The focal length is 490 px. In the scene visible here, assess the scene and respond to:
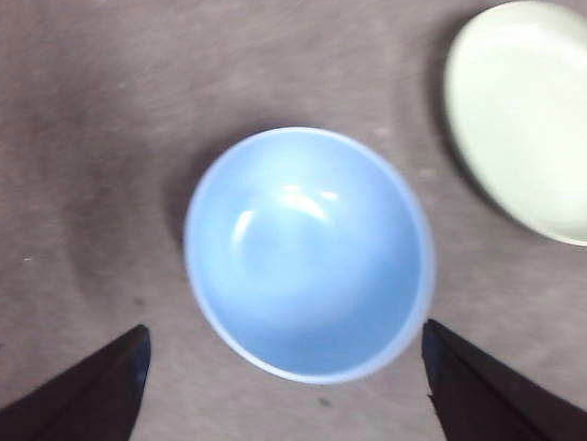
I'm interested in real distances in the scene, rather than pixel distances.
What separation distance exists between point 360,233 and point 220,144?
10.7 cm

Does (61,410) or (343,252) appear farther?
(343,252)

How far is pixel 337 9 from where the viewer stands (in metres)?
0.370

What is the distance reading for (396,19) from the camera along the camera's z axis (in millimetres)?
384

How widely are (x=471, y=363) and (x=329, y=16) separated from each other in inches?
12.76

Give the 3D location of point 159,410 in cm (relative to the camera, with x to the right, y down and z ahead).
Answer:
(-7.4, 10.4, 26.8)

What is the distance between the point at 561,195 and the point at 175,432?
1.082ft

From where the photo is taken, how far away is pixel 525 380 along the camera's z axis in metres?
0.091

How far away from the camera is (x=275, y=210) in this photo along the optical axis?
0.303 meters

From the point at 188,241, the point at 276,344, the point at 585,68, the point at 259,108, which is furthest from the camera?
the point at 585,68

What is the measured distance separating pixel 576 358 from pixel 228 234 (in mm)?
271

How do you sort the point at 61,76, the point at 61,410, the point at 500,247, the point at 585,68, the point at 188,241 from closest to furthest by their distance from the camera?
the point at 61,410
the point at 188,241
the point at 61,76
the point at 500,247
the point at 585,68

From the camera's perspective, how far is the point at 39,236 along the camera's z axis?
270 mm

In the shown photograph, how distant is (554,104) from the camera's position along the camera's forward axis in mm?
409

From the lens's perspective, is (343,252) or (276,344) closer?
(276,344)

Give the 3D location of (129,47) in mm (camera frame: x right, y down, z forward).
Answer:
(-105, -111, 312)

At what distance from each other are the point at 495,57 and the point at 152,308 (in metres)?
0.328

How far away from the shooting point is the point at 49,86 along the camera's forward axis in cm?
29.1

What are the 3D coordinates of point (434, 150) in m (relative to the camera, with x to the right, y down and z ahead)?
(0.105, -0.052, 0.364)

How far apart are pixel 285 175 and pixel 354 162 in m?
0.042

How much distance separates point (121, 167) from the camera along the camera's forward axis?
29.2 centimetres

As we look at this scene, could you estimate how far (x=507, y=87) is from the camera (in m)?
0.399

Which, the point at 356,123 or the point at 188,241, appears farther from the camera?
the point at 356,123
